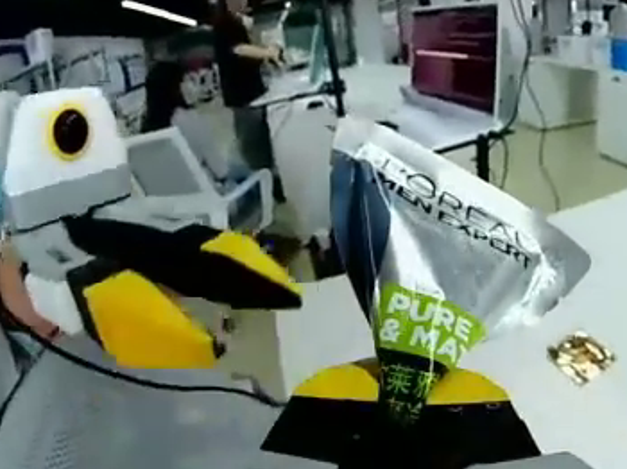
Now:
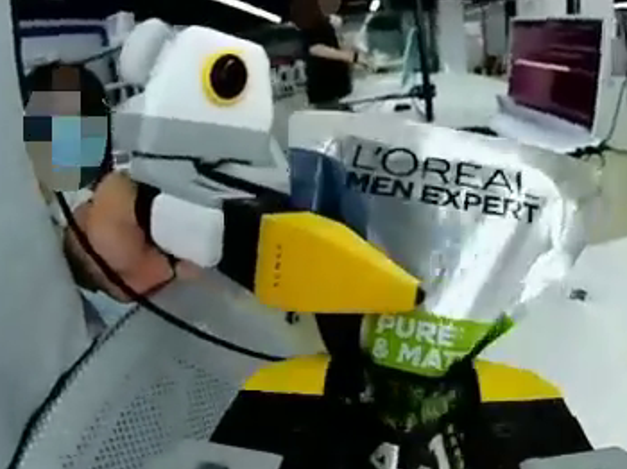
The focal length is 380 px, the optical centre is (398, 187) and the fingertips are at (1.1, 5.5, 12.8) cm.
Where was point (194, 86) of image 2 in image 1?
[41, 148]
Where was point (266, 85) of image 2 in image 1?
[111, 128]
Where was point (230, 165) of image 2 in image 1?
[103, 208]
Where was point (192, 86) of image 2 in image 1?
[40, 148]
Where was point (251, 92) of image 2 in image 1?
[94, 140]
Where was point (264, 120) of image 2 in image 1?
[113, 163]
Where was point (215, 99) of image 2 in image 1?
[63, 155]
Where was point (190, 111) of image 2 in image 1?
[43, 173]
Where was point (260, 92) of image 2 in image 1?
[104, 137]
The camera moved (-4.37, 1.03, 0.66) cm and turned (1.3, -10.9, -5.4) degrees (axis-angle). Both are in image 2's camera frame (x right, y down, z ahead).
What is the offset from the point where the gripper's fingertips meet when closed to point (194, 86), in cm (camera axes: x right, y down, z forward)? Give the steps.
In image 1: (41, 148)
Lens distortion: too large to triangulate
Depth by eye: about 14.4 cm
Right of the camera: about -8.9 cm
Down from the camera: about -4.4 cm
Offset = (right, down, depth) - fingertips = (-8.9, -4.4, 14.4) - (1.1, 5.5, 12.8) = (-10.0, -9.9, 1.6) cm
Would the fingertips close on that exact spot? no
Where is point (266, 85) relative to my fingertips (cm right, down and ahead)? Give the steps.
In image 1: (111, 128)
Lens distortion: too large to triangulate
Depth by eye: about 17.8 cm
Right of the camera: about -6.7 cm
Down from the camera: about -5.2 cm
Offset = (right, down, depth) - fingertips = (-6.7, -5.2, 17.8) - (1.1, 5.5, 12.8) = (-7.8, -10.7, 5.0) cm
Would the fingertips close on that exact spot? no
